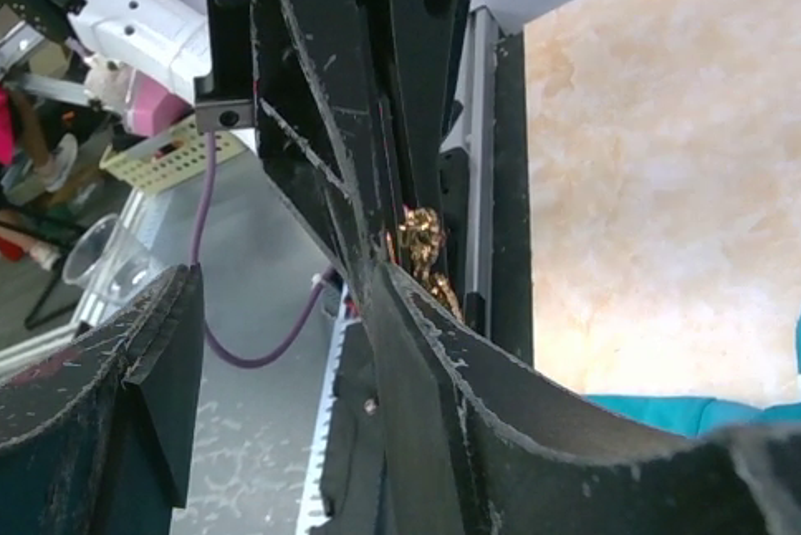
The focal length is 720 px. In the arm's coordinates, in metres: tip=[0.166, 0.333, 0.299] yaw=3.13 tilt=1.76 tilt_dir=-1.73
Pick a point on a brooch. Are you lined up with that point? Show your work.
Brooch: at (421, 247)
Going straight down, the gripper lands: below the picture
Gap right in the picture ≈ 0.026 m
Gap up in the picture ≈ 0.004 m
Picture right, in the arm's axes = (cos(yaw), sin(yaw)) = (cos(3.13), sin(3.13)) = (-1.000, 0.012)
Picture up, in the arm's axes = (-sin(yaw), cos(yaw)) = (-0.012, -1.000)
Move = gap right × picture right + gap up × picture up = 0.026 × (-1.000, 0.012) + 0.004 × (-0.012, -1.000) = (-0.026, -0.004) m
Target = tip + move = (0.166, 0.333) + (-0.026, -0.004) = (0.140, 0.329) m
Length of the move = √((-0.026)² + (-0.004)²) = 0.026 m
Lined up (within 0.02 m)? 0.026 ≥ 0.02, so no
